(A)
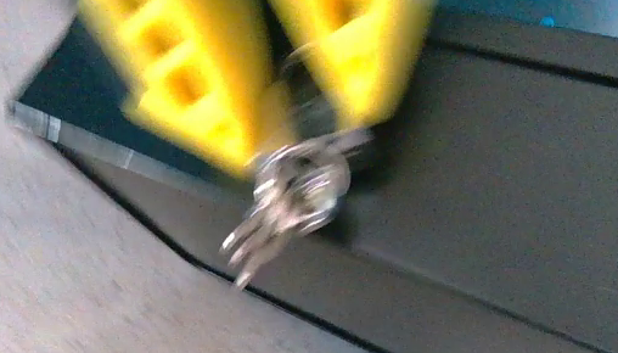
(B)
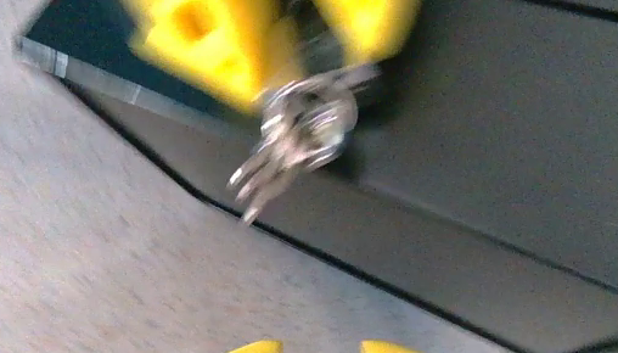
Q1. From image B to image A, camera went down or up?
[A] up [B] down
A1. A

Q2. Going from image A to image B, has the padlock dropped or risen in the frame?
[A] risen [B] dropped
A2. A

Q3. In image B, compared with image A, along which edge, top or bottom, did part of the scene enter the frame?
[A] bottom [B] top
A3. A

